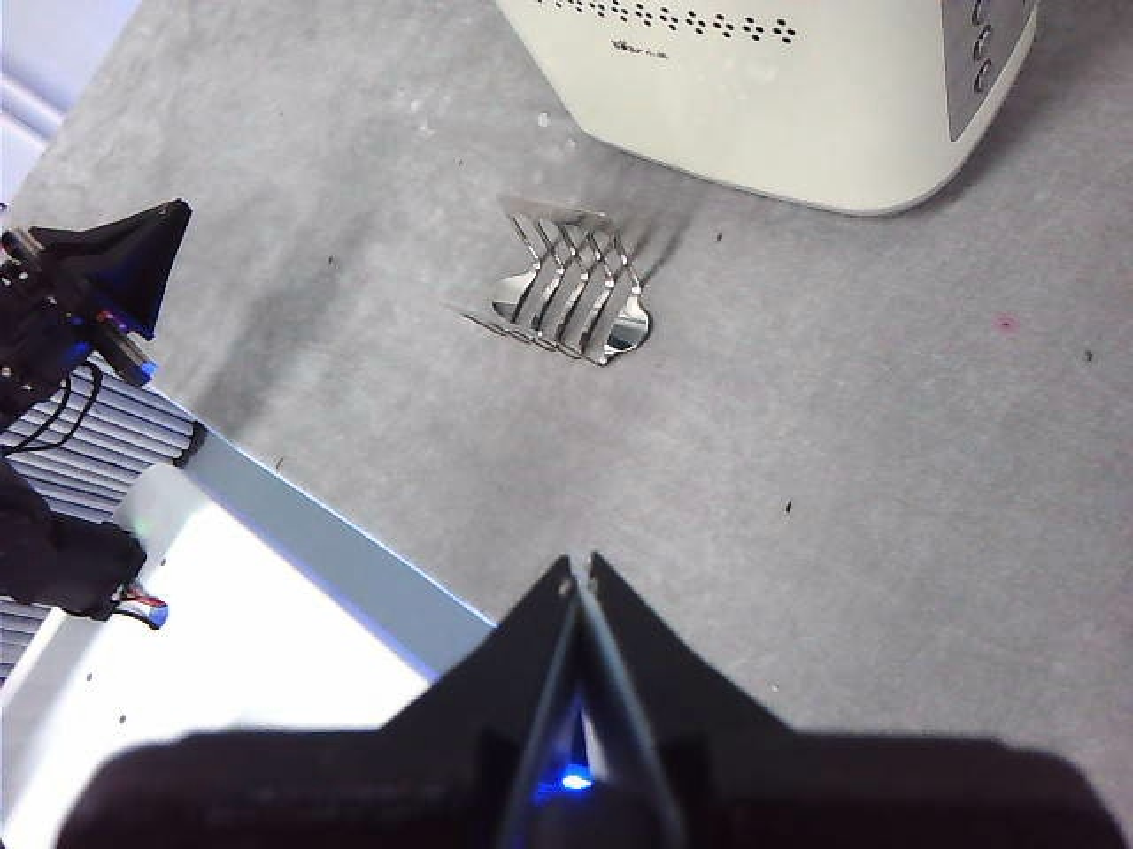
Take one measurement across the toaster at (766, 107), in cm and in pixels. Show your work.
Physical span: about 23.3 cm
Endpoints: (565, 107), (999, 107)
Span in pixels = 999 - 565 = 434 px
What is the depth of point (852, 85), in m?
0.326
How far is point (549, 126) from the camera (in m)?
0.555
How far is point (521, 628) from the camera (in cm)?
10.0
